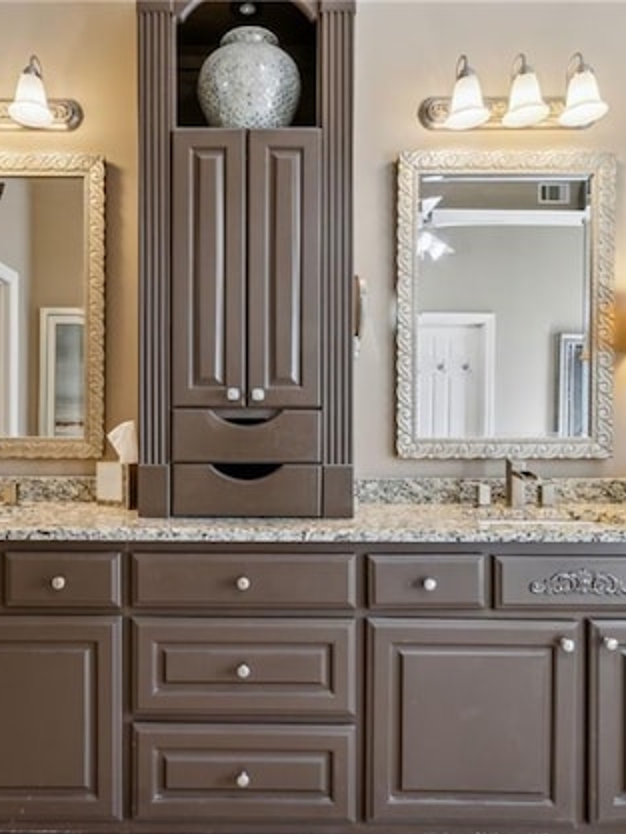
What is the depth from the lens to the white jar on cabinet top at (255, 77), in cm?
192.0
